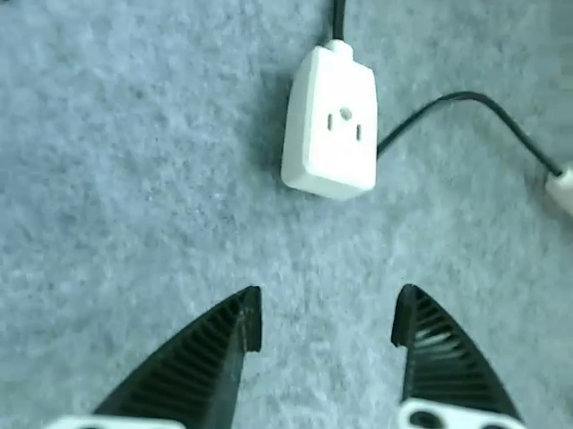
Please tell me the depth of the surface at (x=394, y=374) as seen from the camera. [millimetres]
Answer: 169 mm.
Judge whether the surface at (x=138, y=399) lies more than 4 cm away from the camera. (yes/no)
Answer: Yes.
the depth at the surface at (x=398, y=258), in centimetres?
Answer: 16.7 cm.
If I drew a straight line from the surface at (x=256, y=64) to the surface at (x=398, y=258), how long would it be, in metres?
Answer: 0.094 m.
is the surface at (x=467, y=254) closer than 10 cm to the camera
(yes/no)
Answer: No.
